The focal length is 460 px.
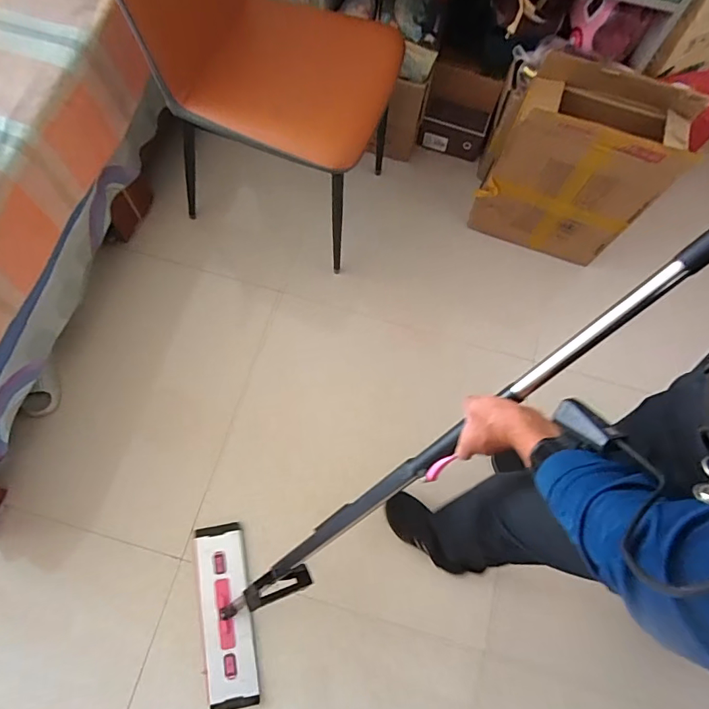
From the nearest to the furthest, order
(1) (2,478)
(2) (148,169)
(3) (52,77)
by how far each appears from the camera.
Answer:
(3) (52,77)
(1) (2,478)
(2) (148,169)

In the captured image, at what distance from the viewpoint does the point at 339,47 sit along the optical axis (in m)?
1.22

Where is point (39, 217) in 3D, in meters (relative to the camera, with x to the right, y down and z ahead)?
(-0.720, -0.309, 1.052)

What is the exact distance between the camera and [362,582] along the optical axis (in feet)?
3.69

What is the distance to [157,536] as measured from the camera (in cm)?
119.1

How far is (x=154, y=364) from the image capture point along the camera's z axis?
1.49m

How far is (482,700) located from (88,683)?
1027 mm

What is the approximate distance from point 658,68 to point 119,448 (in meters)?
1.92

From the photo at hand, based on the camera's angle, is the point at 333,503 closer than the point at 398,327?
Yes

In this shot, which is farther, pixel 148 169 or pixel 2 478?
pixel 148 169

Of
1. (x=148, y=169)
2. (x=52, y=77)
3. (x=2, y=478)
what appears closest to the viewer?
(x=52, y=77)

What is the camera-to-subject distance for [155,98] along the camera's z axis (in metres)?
1.29

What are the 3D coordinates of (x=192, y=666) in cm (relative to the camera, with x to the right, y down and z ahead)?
(-40.3, 77.4, 106.9)

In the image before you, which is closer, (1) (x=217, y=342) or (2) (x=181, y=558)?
(2) (x=181, y=558)

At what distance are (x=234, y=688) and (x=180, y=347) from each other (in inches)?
39.10

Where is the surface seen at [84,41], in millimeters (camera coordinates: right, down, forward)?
(-607, -696, 1064)

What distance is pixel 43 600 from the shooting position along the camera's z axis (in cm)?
126.8

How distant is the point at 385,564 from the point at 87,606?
85.0 centimetres

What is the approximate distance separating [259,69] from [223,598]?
1.33m

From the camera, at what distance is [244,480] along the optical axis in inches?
47.71

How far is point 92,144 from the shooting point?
3.764ft

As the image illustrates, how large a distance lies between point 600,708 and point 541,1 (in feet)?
5.74

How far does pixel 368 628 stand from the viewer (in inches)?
43.51
